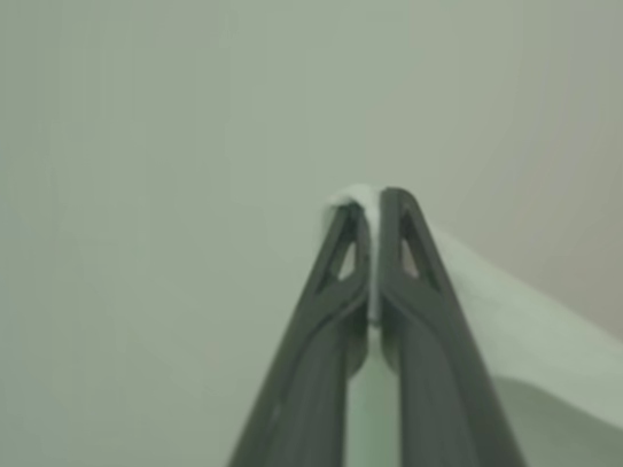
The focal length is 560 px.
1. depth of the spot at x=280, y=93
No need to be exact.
14 inches
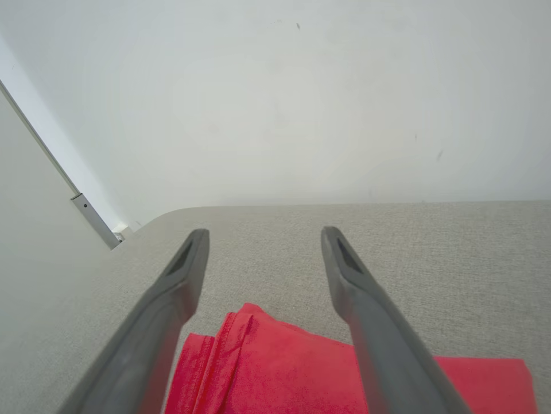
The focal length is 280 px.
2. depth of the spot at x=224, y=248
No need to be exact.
15 inches
